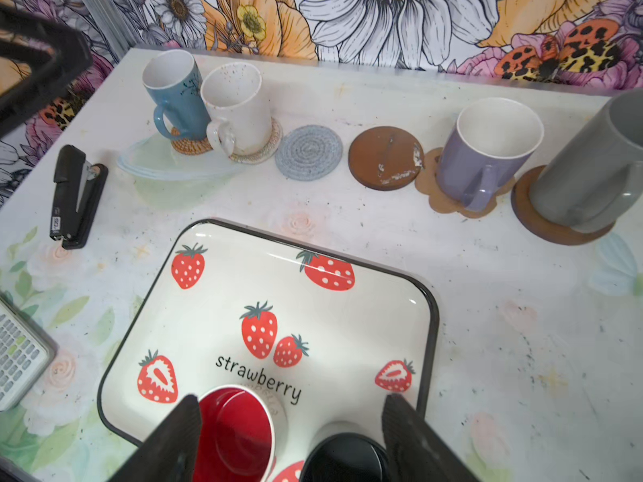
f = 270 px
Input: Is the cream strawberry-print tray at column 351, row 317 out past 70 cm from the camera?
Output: no
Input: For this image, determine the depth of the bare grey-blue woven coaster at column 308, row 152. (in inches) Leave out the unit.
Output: 17.6
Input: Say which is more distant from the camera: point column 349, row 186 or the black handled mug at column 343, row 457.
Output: point column 349, row 186
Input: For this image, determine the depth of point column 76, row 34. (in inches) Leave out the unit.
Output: 5.0
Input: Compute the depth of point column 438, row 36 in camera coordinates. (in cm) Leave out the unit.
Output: 50.3
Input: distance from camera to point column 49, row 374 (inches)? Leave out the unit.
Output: 12.2
